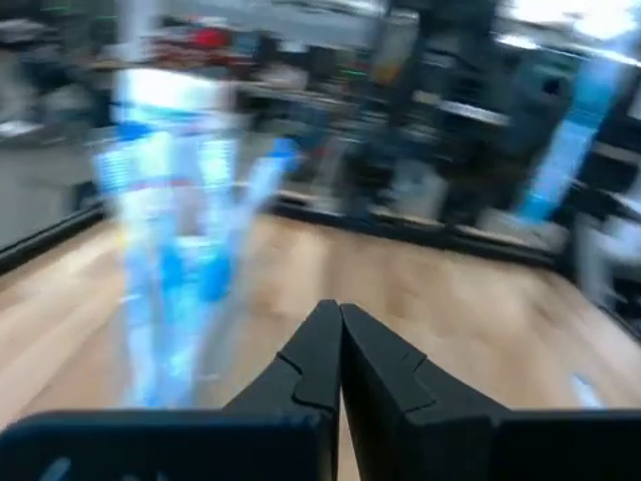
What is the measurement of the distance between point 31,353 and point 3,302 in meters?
0.080

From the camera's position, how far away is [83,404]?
29.0 centimetres

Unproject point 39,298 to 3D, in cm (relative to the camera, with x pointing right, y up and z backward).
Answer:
(-26.0, -5.4, -38.4)

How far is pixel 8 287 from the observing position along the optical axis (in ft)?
1.273

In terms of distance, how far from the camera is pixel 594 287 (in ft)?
2.373

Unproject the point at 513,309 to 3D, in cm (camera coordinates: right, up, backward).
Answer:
(26.3, -9.4, -60.2)

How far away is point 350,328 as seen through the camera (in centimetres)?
9.0

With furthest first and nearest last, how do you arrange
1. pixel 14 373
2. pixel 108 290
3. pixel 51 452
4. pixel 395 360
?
pixel 108 290 → pixel 14 373 → pixel 395 360 → pixel 51 452

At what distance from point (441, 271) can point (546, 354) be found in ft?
0.654

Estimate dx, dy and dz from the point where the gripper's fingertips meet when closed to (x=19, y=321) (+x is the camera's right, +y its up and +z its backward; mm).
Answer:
(-259, -48, -240)

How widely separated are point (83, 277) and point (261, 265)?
0.690 ft

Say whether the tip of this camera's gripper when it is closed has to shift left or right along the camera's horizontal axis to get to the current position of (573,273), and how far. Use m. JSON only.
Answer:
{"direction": "right", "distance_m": 0.434}

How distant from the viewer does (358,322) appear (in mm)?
93

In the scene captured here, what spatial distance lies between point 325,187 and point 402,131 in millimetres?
159

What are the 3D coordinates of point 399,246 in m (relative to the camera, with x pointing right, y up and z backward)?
(0.133, -0.010, -0.738)

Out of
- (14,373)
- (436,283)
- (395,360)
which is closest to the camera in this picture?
(395,360)

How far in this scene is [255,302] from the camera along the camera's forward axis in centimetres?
47.2

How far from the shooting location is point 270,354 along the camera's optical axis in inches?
15.37

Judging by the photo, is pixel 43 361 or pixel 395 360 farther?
pixel 43 361

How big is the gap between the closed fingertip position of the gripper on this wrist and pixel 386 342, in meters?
0.029

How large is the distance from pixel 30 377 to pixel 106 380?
0.052 metres

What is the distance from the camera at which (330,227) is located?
2.458 ft

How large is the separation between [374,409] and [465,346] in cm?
44.6

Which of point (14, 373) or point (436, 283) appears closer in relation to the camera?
point (14, 373)

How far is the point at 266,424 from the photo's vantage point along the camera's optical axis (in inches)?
1.36

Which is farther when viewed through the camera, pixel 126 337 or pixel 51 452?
pixel 126 337

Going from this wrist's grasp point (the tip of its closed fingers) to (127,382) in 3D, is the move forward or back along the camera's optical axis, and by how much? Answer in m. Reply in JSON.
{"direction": "forward", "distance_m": 0.208}
